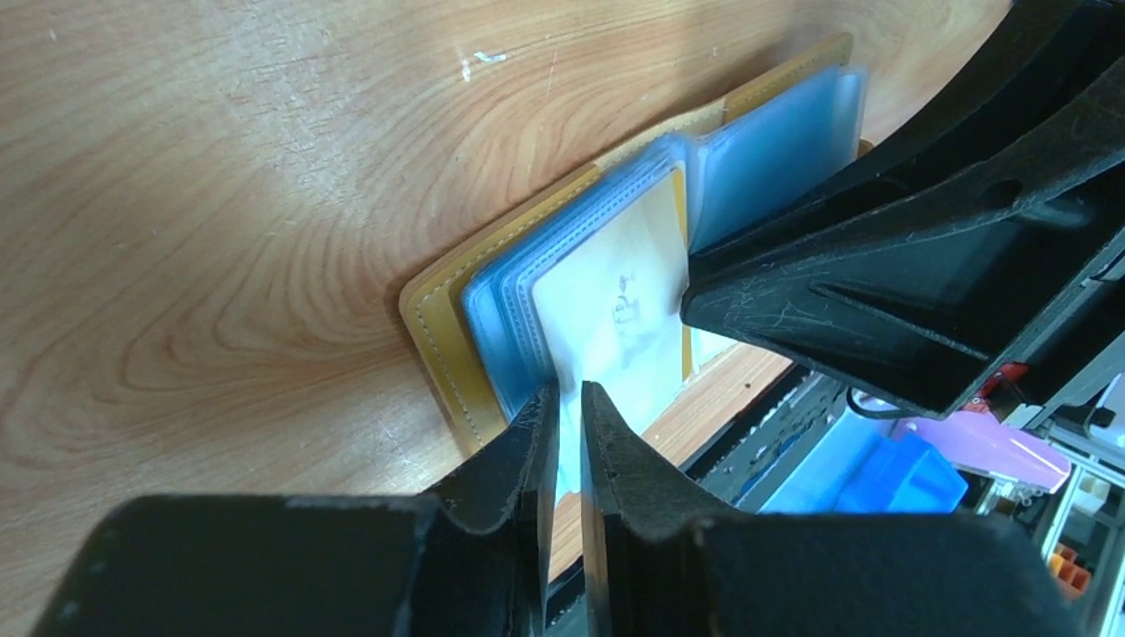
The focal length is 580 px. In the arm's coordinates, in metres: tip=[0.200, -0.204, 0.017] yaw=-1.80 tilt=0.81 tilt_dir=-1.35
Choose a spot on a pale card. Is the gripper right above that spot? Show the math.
Pale card: at (613, 303)
Going straight down, the gripper lands at: (533, 367)
Gap right in the image ≈ 0.016 m
Gap up in the image ≈ 0.020 m
Image right, in the arm's axes = (cos(yaw), sin(yaw)) = (cos(-1.80), sin(-1.80)) = (-0.227, -0.974)
Image up, in the arm's axes = (-sin(yaw), cos(yaw)) = (0.974, -0.227)
Move = gap right × image right + gap up × image up = 0.016 × (-0.227, -0.974) + 0.020 × (0.974, -0.227) = (0.016, -0.020) m
New position = tip + move = (0.200, -0.204) + (0.016, -0.020) = (0.216, -0.224) m
Length of the move = √(0.016² + (-0.020)²) = 0.026 m
Lined up (within 0.02 m)? 0.026 ≥ 0.02, so no
